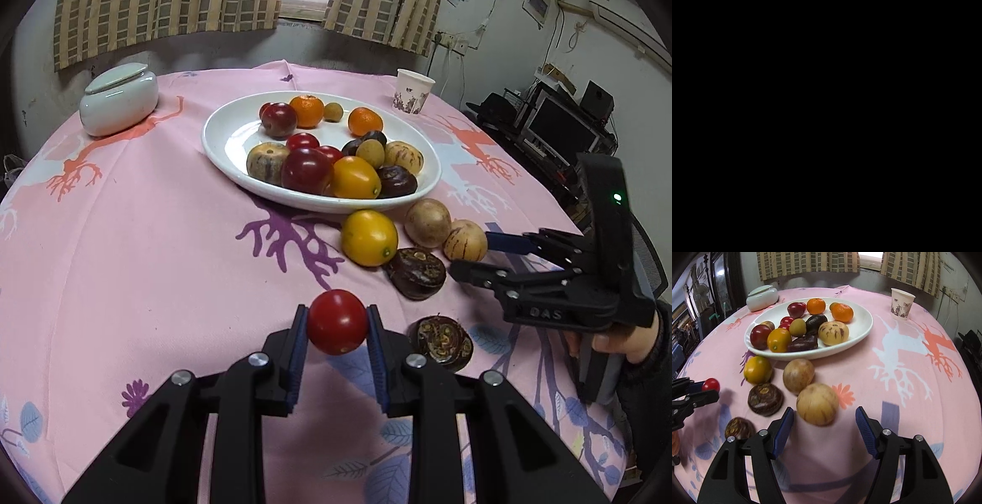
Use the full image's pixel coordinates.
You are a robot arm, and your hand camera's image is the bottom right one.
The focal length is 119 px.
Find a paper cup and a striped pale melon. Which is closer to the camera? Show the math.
Paper cup: pixel (902, 304), depth ≈ 21.9 cm
Striped pale melon: pixel (817, 404), depth ≈ 10.0 cm
Comparison: 10.0 < 21.9
Closer to the camera: striped pale melon
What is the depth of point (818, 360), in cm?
17.0
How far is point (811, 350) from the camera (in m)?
0.13
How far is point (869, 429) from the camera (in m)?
0.08
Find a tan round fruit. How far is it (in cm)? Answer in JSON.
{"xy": [798, 376], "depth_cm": 11.9}
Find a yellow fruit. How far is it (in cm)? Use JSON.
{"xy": [757, 369], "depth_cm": 12.8}
